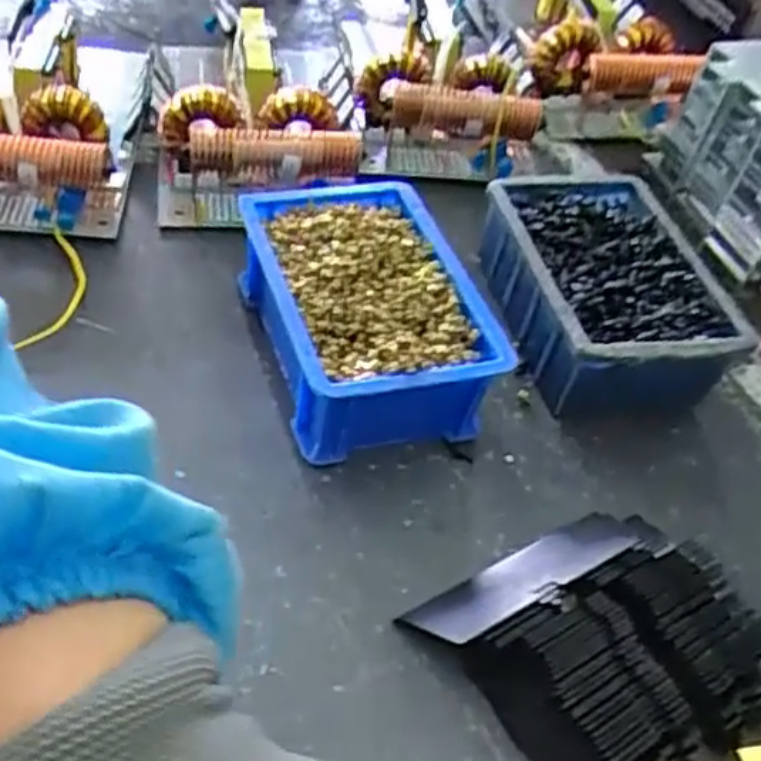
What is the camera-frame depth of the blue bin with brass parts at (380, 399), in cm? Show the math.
Edges: (343, 184), (341, 462)
Physical size parallel to the image plane ≈ 14.1 cm
Apparent size = √((343 − 341)² + (462 − 184)²) = 278 px
Focal length ≈ 860 px
Depth = focal length × physical size / apparent size = 860 × 14.1 / 278 = 43.6 cm
